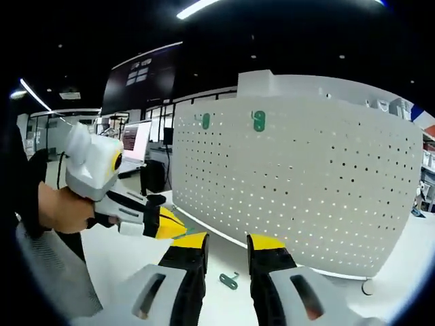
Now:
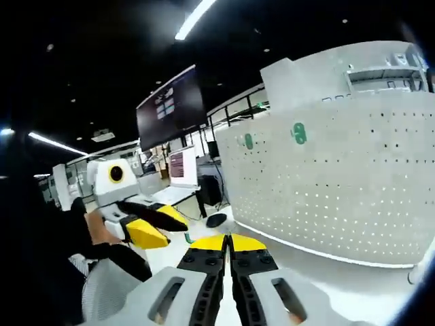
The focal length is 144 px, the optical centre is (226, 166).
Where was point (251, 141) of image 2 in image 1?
[208, 121]
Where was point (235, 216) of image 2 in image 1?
[174, 200]
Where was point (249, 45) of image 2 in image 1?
[240, 47]
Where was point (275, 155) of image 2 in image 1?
[229, 138]
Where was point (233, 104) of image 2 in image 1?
[200, 99]
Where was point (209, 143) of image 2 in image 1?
[165, 129]
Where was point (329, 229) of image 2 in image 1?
[272, 226]
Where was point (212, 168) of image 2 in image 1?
[162, 155]
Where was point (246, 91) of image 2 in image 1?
[217, 89]
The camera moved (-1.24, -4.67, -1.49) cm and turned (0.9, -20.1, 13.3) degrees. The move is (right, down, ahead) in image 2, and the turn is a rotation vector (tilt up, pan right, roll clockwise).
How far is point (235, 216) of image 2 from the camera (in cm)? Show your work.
Match in image 1: (174, 200)
Lens distortion: small
Without the rotation = (174, 200) rotated by (-0.9, 20.1, -13.3) degrees = (235, 205)
Parallax in y = 205 - 216 = -11 px
Pixels from centre = 205 - 166 = 39 px
Depth = (focal length × move down - pixels from centre × move ahead) / parallax = (144 × (-4.67) - 39 × (-1.49)) / (-11) = (-672.48 - (-58.11)) / (-11) = -614.37 / (-11) = 55.9 cm
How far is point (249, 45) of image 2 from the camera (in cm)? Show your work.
Match in image 1: (240, 47)
Lens distortion: too large to triangulate
Depth by eye ≈ 180.2 cm
